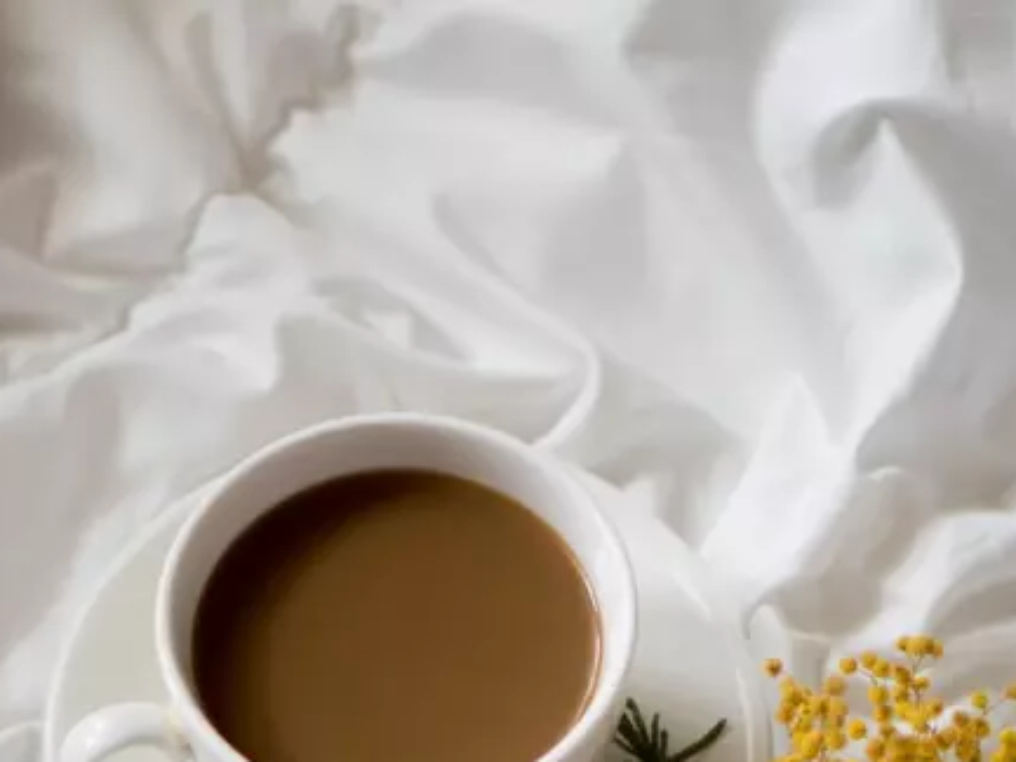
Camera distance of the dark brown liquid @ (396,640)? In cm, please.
Its depth is about 55.9 centimetres.
